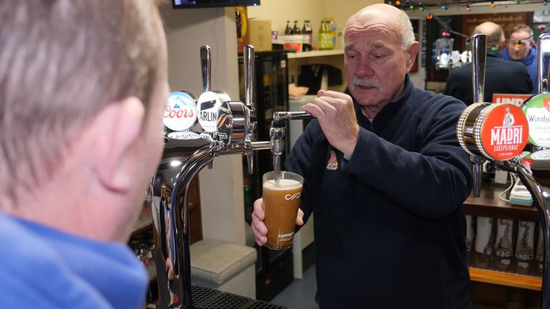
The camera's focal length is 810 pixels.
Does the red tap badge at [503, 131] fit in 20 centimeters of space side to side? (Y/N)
Y.
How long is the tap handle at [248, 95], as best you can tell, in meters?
It measures roughly 0.249 meters.
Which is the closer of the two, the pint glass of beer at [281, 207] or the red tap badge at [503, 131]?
The closer one is the red tap badge.
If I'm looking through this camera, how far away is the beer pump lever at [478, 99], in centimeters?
I'd estimate 148.6 centimeters.
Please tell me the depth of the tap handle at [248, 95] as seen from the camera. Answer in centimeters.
The depth is 159.4 centimeters.
